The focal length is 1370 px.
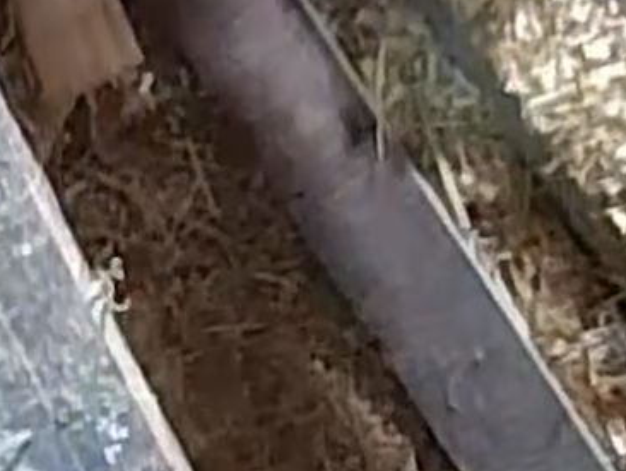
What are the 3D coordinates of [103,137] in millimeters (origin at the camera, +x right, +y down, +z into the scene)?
(-144, -67, 933)

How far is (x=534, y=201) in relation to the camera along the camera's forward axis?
0.906 meters

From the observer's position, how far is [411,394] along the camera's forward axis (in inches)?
35.81

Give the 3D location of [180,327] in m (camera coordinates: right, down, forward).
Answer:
(-0.091, 0.064, 0.937)

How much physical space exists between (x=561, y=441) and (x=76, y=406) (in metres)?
0.480

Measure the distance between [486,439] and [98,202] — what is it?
30.5cm

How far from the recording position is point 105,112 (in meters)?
0.928

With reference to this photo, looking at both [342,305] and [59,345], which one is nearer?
[59,345]

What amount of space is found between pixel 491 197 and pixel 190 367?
0.232 metres

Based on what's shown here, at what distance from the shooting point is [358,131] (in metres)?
0.877

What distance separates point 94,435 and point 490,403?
1.489 feet

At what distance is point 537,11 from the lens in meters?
0.851

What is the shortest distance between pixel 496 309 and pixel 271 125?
18.6 centimetres

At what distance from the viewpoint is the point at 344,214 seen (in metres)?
0.888

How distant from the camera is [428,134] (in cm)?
90.8

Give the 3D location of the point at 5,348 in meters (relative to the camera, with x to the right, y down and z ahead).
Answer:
(-0.110, 0.040, 0.481)

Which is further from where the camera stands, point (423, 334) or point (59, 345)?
point (423, 334)

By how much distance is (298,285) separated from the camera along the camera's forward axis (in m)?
0.924

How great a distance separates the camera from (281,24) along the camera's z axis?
880mm

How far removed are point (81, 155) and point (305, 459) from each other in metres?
0.258

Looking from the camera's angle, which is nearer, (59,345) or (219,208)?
(59,345)
